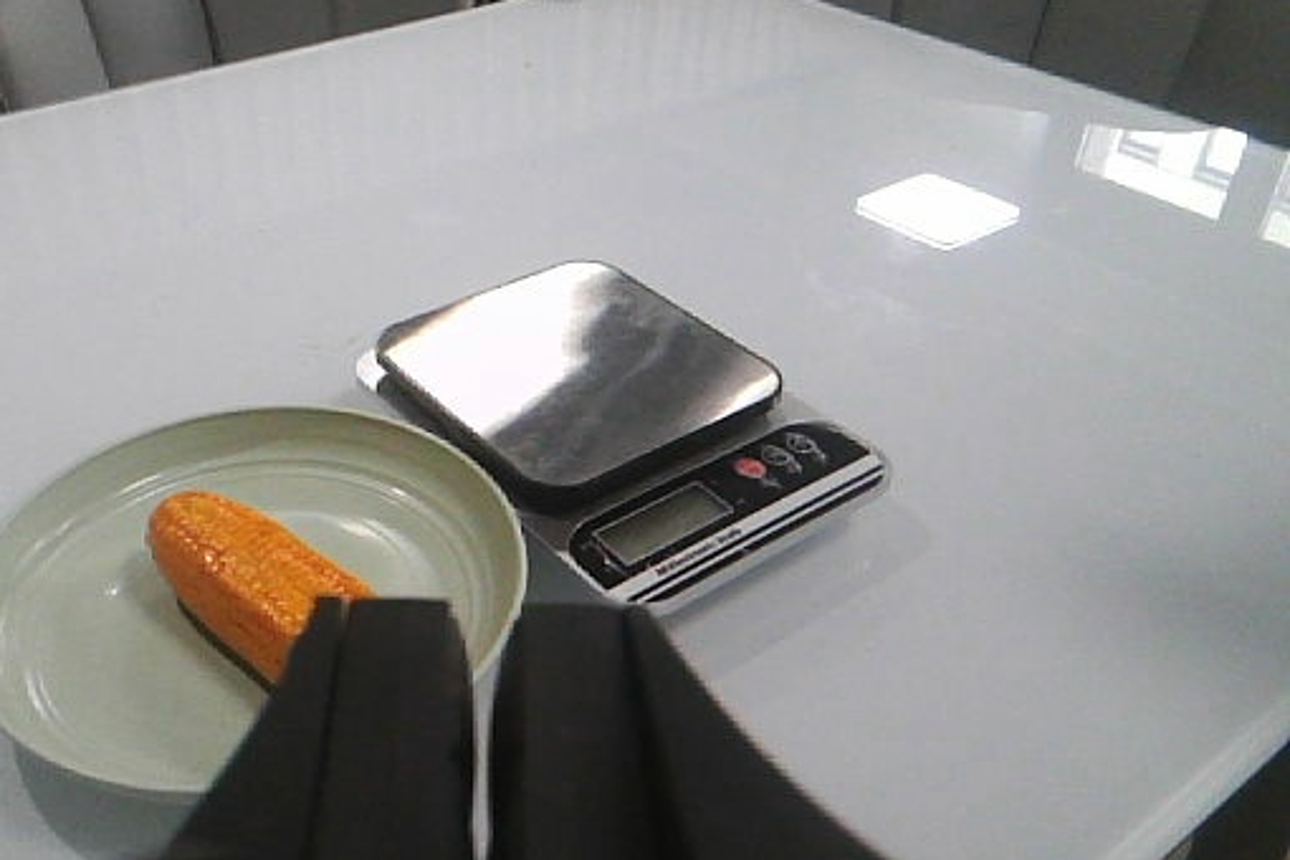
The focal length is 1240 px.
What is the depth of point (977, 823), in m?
0.39
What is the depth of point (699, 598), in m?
0.47
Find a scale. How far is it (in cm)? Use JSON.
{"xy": [646, 443], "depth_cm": 49.3}
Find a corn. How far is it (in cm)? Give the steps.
Pixel: (241, 572)
Edge pixels: (201, 620), (284, 528)
Span in pixels = sqrt((284 - 201)**2 + (620 - 528)**2) = 124 px
Real span ~ 4.2 cm
Distance from the camera = focal length * real span / span in pixels = 1240 * 4.2 / 124 = 42.0 cm
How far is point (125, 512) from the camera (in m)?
0.50
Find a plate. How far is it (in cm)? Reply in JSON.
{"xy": [89, 666], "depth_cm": 43.3}
